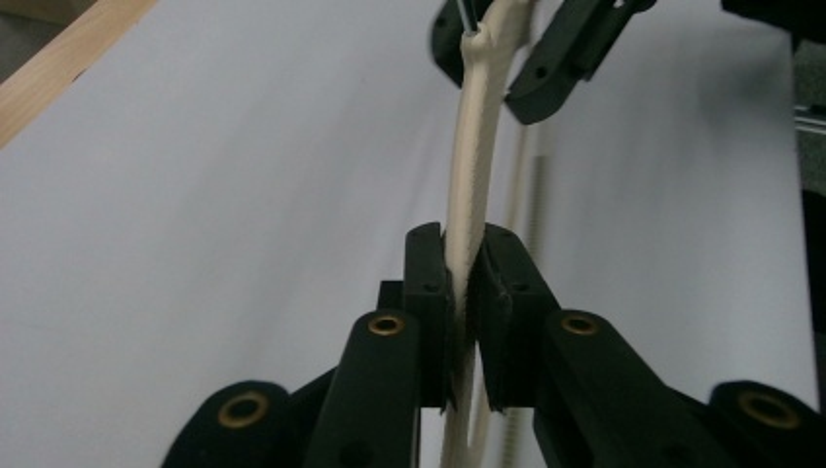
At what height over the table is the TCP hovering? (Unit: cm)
10.4
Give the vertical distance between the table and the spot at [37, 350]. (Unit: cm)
0.0
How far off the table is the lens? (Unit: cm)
20.9
